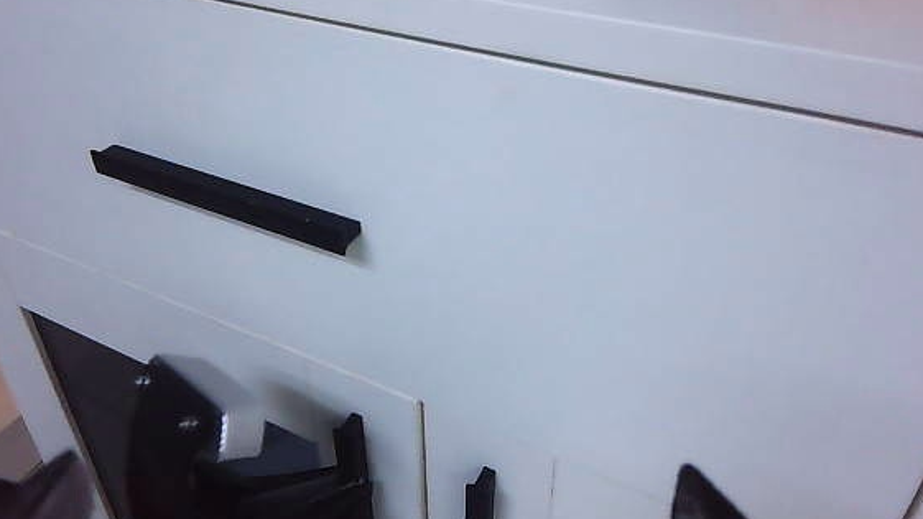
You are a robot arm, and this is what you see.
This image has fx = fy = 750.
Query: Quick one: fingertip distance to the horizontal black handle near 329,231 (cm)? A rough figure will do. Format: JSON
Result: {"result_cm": 23}
